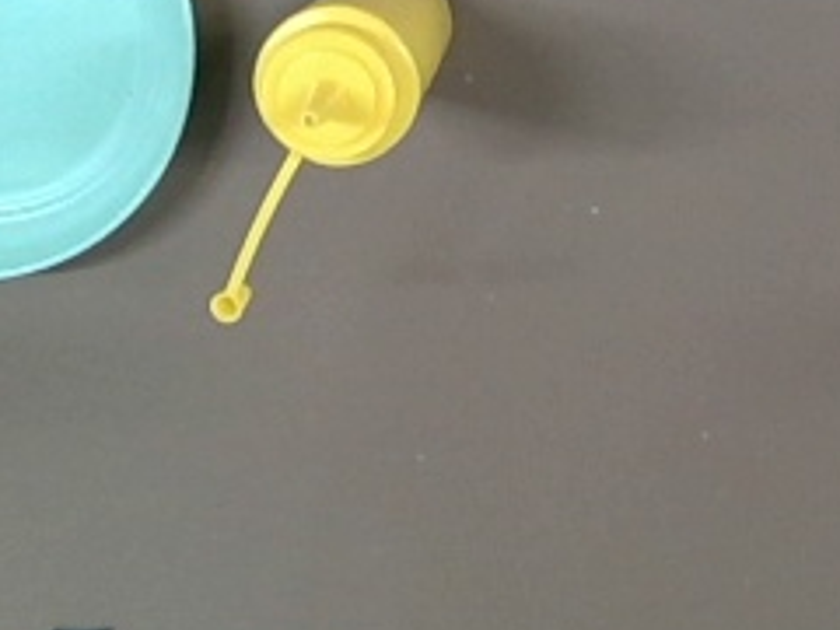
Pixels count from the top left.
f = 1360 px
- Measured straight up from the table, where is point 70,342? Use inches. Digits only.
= 0.0
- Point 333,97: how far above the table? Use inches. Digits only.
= 6.0
